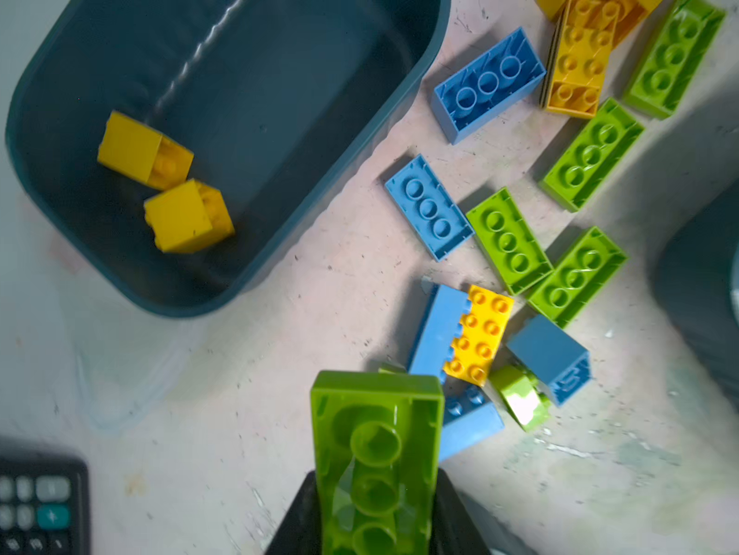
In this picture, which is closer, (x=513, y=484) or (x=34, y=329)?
(x=513, y=484)

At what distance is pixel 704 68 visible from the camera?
0.216 metres

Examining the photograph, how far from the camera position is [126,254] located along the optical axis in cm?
20.3

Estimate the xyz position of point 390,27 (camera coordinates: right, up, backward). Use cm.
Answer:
(1.5, 16.0, -22.7)

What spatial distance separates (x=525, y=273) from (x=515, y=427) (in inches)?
4.27

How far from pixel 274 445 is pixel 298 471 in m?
0.027

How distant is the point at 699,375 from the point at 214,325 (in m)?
0.364

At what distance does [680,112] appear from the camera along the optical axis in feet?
0.714

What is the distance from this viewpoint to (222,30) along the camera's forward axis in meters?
0.239

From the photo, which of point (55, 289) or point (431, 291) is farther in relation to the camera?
point (55, 289)

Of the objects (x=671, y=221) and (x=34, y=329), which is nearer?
(x=671, y=221)

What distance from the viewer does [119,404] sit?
252mm

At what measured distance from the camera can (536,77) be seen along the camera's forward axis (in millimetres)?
206

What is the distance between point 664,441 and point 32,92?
46.2 centimetres

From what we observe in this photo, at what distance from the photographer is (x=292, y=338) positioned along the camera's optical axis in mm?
239

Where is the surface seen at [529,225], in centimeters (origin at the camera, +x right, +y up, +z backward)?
(11.6, 3.4, -22.6)

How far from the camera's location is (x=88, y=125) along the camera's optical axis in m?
0.215
